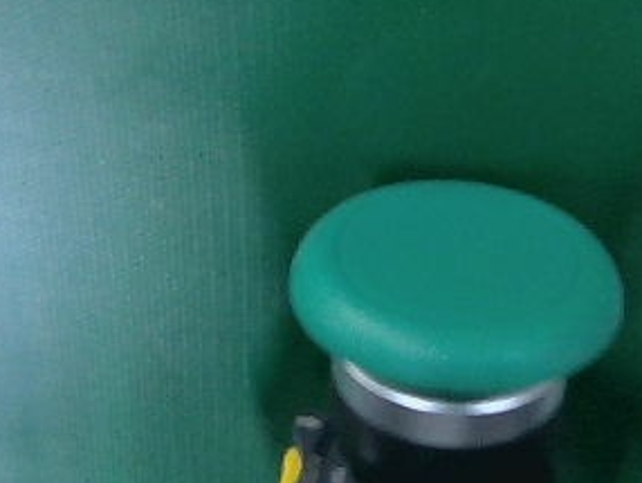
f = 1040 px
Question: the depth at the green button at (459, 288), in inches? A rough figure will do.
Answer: about 5 inches

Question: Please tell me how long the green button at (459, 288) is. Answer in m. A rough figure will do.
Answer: about 0.04 metres

